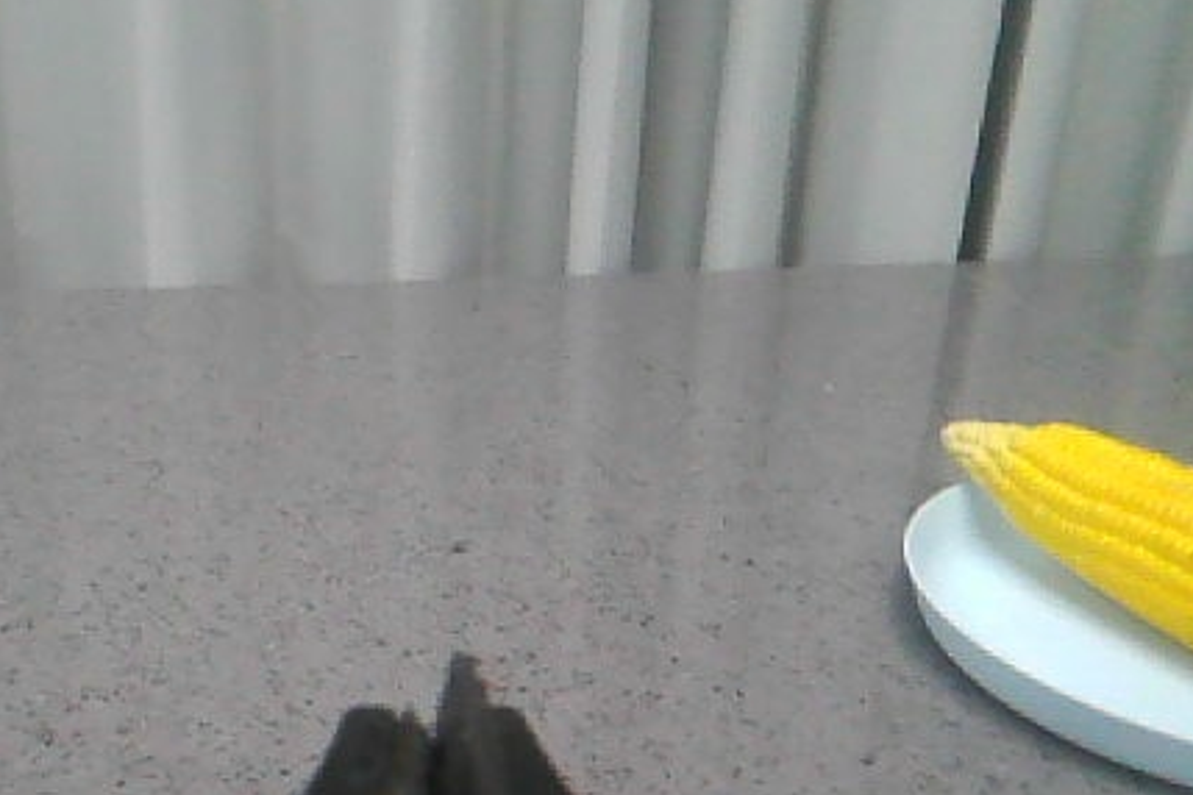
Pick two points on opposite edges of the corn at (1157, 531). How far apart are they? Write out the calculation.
Physical size ~ 4.6 cm
Opposite edges: (1120, 602), (1191, 467)
Size in the image = sqrt((1191 - 1120)**2 + (602 - 467)**2) = 153 px
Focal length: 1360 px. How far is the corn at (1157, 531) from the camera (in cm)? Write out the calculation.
Depth = focal length * physical size / size in the image = 1360 * 4.6 / 153 = 40.9 cm
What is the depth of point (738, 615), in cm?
42.2
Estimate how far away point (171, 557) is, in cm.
45.5
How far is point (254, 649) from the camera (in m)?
0.402
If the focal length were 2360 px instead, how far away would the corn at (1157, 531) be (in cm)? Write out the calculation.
Depth = focal length * physical size / size in the image = 2360 * 4.6 / 153 = 71.0 cm
